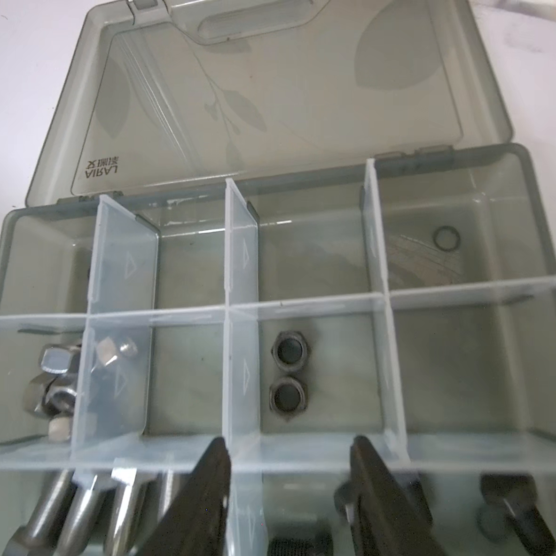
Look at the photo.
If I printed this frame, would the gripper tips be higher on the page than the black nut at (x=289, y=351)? No
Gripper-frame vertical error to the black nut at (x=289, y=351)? 1.3 inches down
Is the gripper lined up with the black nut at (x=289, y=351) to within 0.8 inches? No
